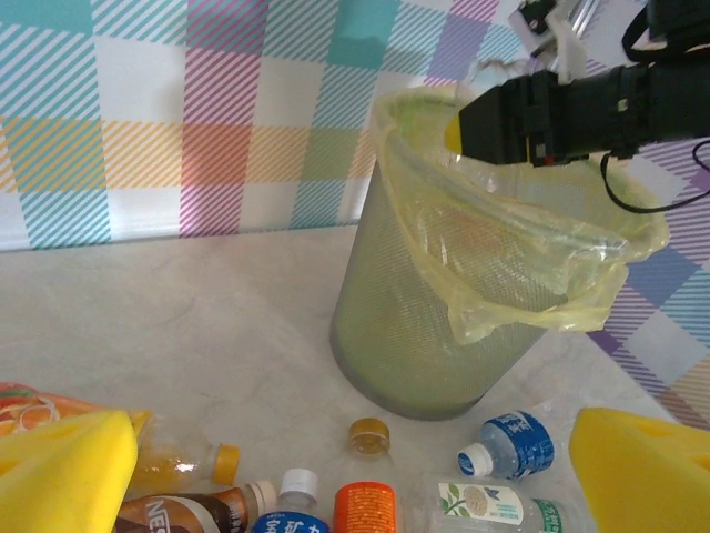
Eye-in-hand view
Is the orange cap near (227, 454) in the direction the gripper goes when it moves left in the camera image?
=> yes
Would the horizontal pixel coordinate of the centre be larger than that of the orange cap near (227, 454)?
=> yes
